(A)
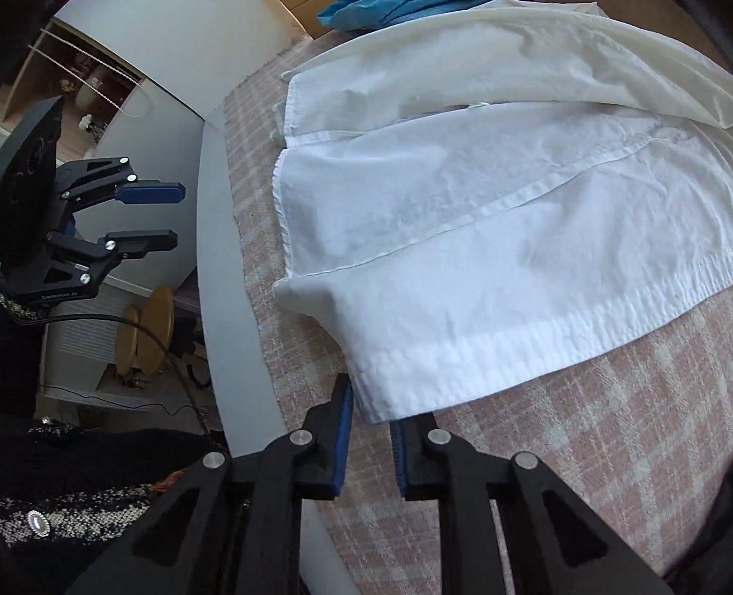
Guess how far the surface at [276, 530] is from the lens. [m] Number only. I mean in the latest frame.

0.042

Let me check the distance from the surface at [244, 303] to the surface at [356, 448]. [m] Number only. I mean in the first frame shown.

0.166

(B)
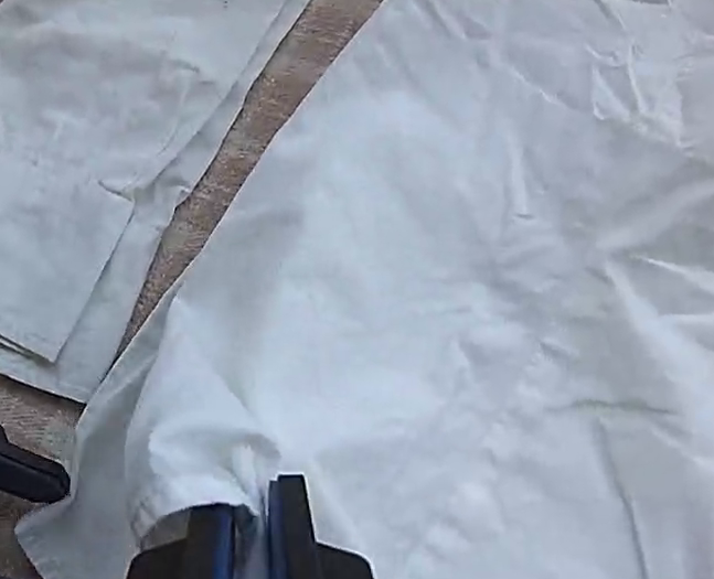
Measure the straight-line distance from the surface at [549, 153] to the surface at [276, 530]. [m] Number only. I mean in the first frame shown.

0.236

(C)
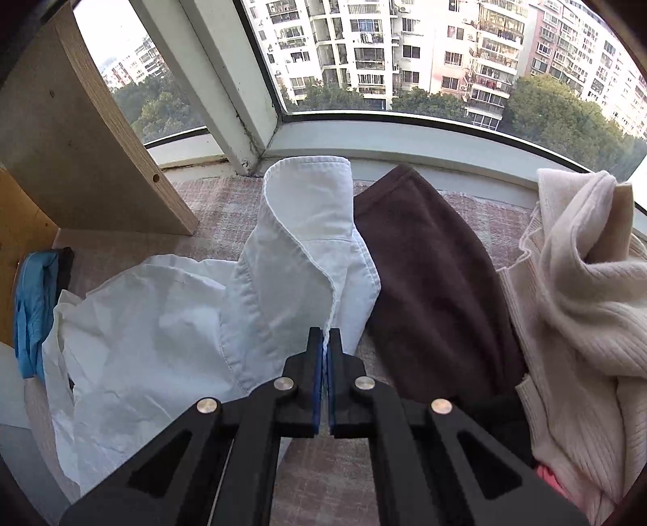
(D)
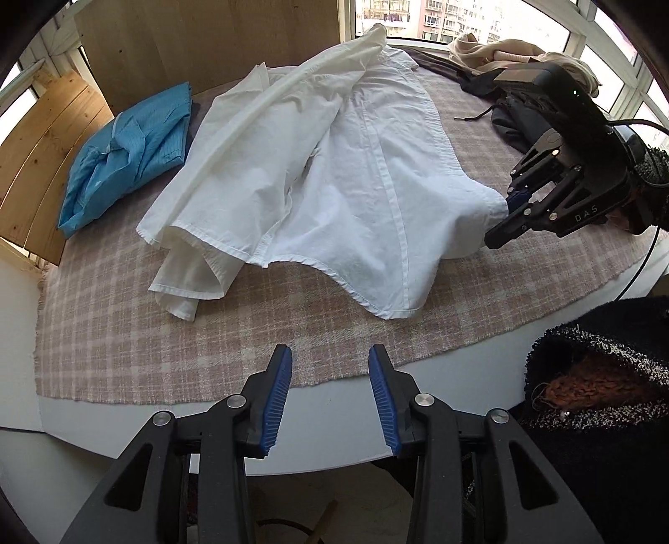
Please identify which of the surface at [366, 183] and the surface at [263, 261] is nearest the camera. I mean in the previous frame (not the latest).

surface at [263, 261]

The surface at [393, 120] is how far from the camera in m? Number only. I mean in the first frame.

0.211

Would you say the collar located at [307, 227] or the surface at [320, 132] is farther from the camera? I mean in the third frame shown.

surface at [320, 132]

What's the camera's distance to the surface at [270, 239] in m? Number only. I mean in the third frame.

0.135

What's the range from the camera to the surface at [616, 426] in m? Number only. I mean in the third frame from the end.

0.218

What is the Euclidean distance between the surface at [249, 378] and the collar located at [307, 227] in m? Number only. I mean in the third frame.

0.109

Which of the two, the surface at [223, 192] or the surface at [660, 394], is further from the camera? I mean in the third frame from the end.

surface at [223, 192]

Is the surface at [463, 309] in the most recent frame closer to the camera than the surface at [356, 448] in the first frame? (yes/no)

No.

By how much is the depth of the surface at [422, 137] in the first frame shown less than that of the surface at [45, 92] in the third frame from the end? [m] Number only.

0.071

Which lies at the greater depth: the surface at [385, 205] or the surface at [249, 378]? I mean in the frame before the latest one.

surface at [385, 205]

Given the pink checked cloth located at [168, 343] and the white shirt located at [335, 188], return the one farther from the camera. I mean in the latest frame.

white shirt

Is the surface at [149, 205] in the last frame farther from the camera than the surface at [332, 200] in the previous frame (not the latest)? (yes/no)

Yes.

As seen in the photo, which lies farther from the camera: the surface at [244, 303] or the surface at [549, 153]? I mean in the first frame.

surface at [244, 303]

